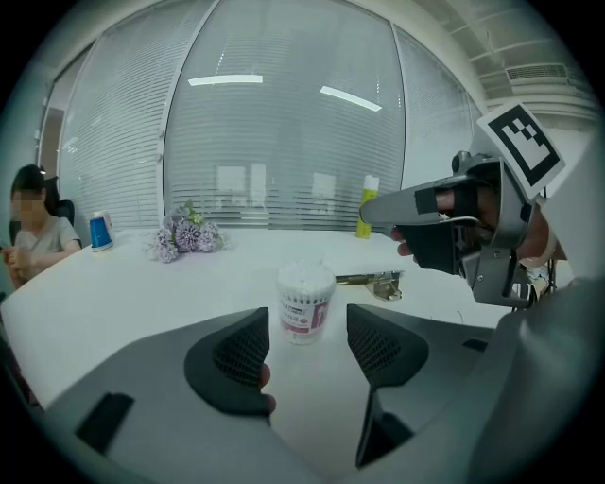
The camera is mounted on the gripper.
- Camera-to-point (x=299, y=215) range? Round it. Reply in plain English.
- Close to 0.57 meters.
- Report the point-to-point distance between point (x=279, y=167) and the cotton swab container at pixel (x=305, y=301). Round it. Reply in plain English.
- They're about 0.51 meters apart.
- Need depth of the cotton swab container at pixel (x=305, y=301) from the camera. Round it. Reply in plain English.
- Estimated at 0.11 meters.
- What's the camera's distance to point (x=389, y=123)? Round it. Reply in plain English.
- Around 0.51 meters.
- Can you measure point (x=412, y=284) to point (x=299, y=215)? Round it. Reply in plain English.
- About 0.45 meters apart.
